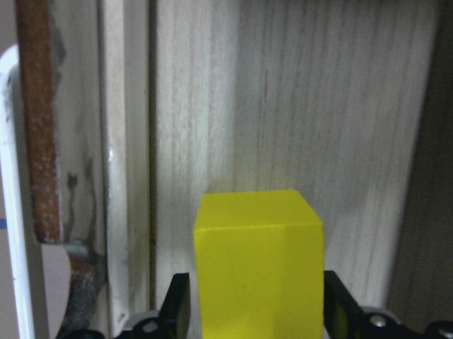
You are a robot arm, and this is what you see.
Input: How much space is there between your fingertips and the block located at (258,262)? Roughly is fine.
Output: 4 cm
